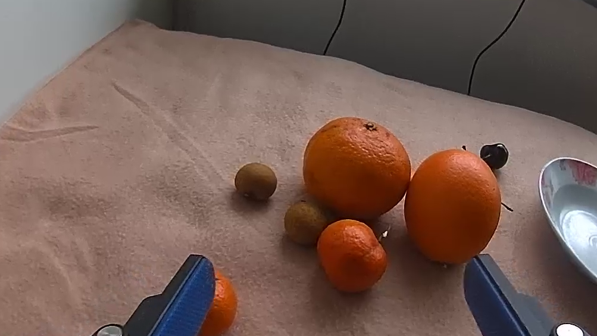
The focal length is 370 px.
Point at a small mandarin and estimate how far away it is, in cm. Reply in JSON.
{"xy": [352, 256], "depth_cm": 18.8}
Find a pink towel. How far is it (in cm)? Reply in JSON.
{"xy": [109, 152], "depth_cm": 24.0}
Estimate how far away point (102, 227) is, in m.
0.19
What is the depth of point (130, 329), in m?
0.07
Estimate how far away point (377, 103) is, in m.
0.37
